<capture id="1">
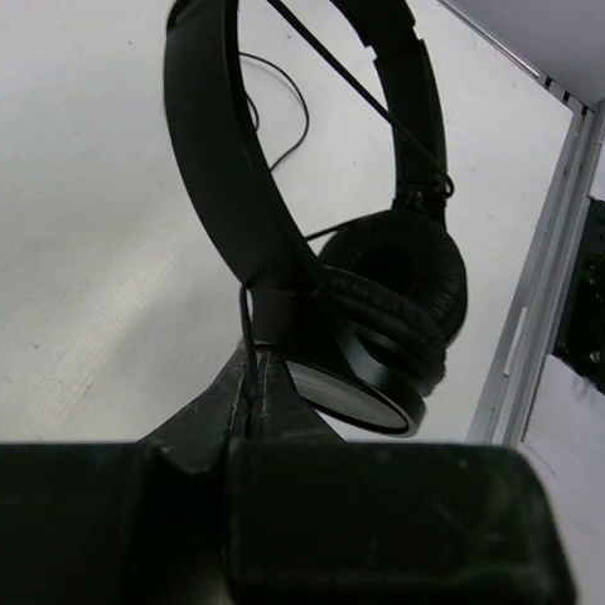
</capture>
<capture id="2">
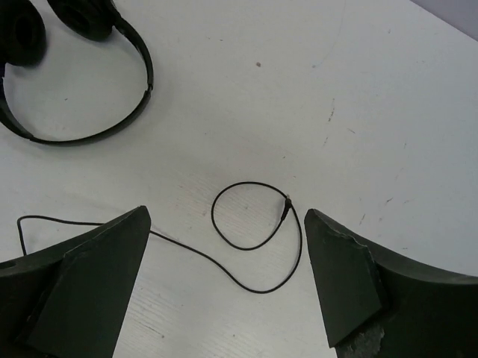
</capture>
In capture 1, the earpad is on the right.
